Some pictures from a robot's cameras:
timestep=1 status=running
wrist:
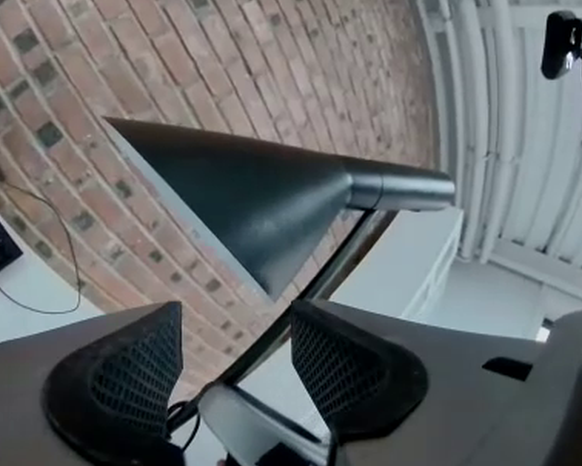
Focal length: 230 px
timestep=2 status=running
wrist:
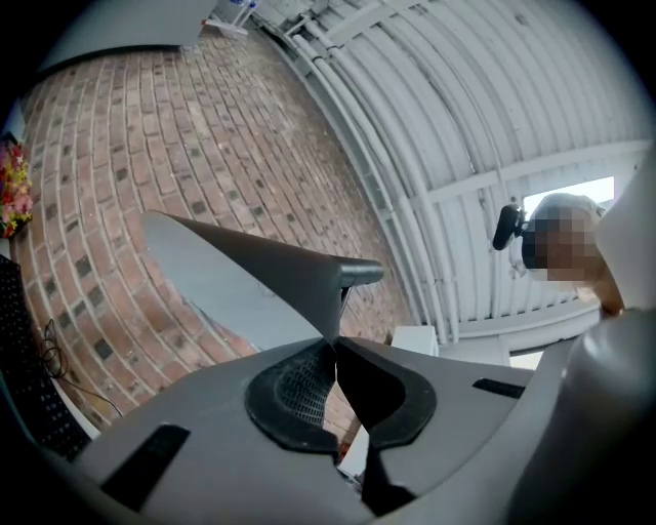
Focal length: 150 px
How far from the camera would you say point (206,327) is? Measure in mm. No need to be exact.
approximately 310 mm
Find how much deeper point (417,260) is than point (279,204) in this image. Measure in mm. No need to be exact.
approximately 771 mm
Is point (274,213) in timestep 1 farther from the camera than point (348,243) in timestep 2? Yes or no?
no
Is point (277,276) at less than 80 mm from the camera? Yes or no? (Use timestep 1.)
no
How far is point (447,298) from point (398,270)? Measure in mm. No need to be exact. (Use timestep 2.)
approximately 563 mm
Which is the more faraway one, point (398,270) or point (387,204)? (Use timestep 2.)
point (398,270)
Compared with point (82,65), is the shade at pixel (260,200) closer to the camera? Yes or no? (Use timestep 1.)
yes
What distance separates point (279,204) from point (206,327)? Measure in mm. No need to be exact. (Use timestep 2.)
approximately 470 mm
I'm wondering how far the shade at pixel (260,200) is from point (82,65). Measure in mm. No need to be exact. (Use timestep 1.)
approximately 458 mm
